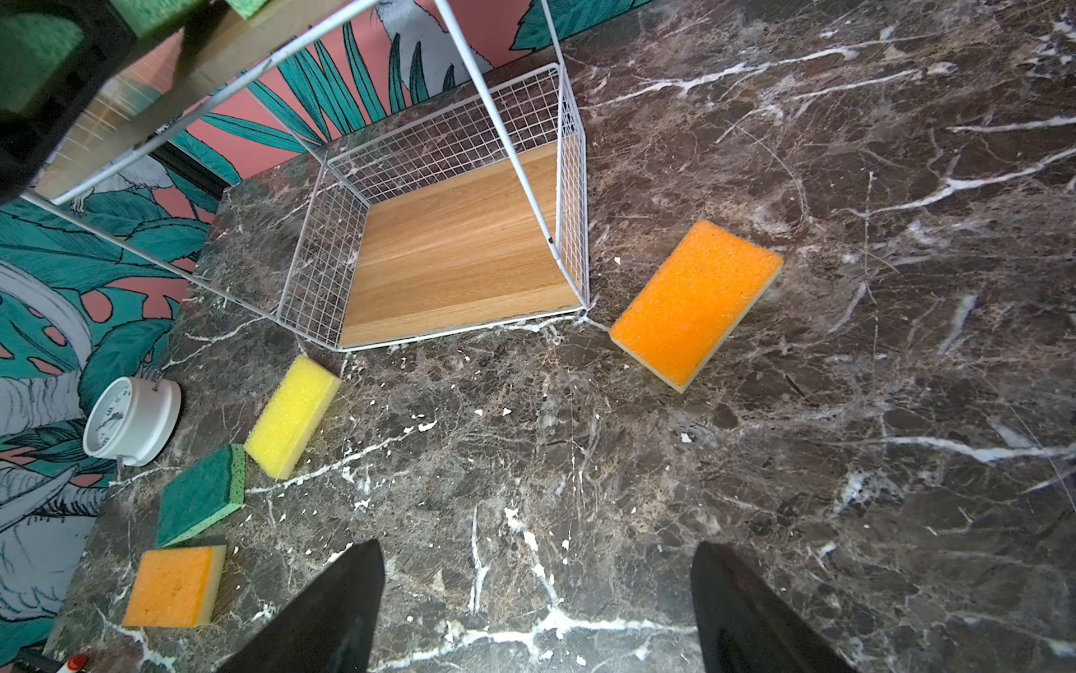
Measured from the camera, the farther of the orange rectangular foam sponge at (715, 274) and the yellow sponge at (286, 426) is the yellow sponge.
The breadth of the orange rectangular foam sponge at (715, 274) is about 0.070m.
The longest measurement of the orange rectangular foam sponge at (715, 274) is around 0.117m.
